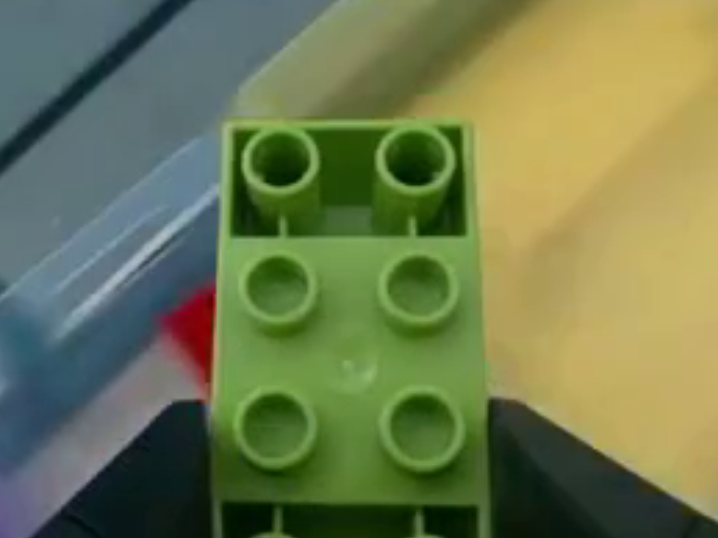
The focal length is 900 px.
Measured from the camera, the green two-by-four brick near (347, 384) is 0.10m away.
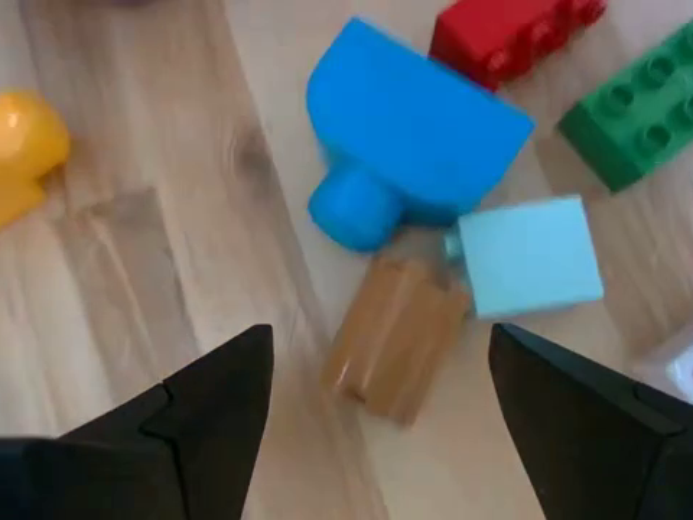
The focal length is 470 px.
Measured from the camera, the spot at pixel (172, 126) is 0.17m away.
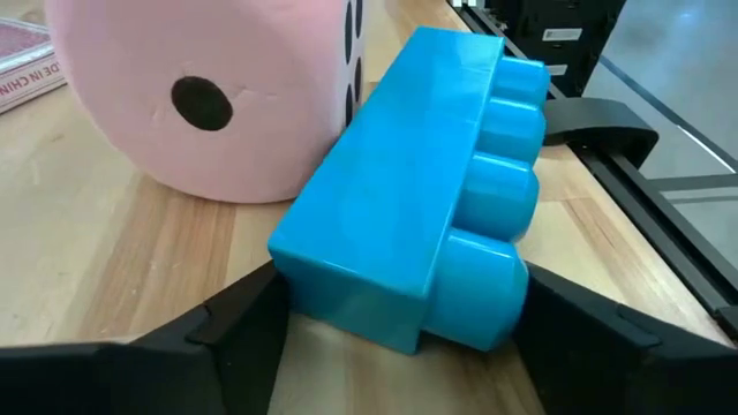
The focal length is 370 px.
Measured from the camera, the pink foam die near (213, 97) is 0.10m away.
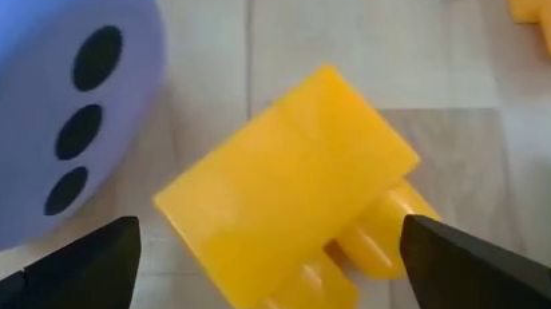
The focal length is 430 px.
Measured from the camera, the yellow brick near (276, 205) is 0.11m away.
